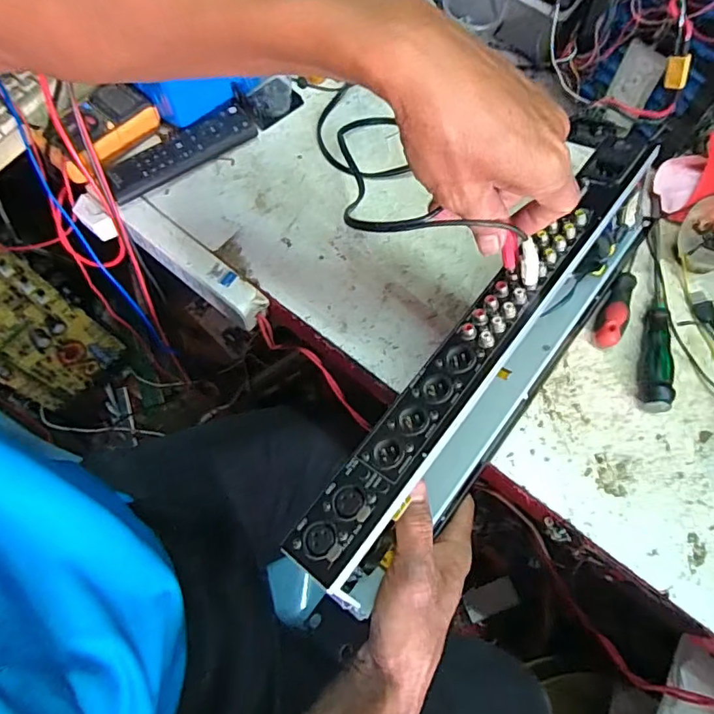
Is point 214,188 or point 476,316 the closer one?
point 476,316

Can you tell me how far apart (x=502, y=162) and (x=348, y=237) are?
0.257m

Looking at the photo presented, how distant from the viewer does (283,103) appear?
57.6 centimetres

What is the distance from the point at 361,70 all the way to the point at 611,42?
369 millimetres

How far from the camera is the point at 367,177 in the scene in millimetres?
537

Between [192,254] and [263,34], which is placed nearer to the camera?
[263,34]

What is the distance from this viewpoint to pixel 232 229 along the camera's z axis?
0.518m

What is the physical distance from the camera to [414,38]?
0.247 m

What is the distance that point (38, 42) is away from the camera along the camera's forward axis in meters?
0.273

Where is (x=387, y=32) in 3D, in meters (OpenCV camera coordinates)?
(0.014, -0.151, 0.244)

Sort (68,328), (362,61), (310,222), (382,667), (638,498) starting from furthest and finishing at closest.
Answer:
(68,328) → (310,222) → (638,498) → (382,667) → (362,61)

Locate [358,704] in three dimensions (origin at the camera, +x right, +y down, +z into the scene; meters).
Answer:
(0.001, 0.232, 0.350)

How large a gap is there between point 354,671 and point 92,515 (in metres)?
0.217

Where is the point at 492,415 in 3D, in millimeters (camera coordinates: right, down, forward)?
(108, 47, 418)

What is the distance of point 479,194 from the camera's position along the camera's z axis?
0.297 m

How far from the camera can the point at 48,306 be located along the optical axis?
75.4 cm

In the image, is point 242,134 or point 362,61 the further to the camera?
point 242,134

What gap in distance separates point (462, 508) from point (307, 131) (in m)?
0.418

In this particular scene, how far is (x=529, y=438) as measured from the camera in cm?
44.1

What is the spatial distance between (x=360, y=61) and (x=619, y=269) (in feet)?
1.082

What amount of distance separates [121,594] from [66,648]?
0.051 meters

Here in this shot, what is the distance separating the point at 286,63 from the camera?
0.277 metres

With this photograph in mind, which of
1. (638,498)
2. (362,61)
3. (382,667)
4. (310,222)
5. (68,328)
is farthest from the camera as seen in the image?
(68,328)
